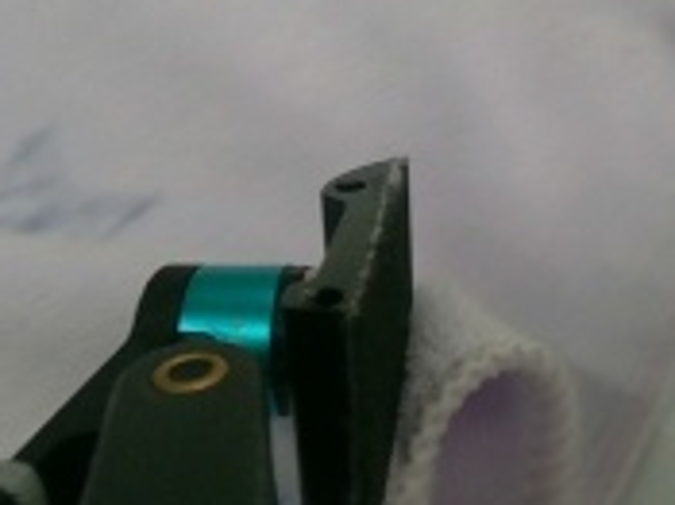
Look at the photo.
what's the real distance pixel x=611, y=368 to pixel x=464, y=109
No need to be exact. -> 0.05 m
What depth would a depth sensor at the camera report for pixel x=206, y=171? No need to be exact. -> 0.14 m
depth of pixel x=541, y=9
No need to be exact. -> 0.15 m
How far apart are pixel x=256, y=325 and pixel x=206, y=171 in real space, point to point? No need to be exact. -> 0.07 m
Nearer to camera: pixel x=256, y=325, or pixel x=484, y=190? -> pixel x=256, y=325
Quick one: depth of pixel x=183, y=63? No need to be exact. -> 0.16 m
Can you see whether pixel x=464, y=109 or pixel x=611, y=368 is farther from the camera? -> pixel x=464, y=109
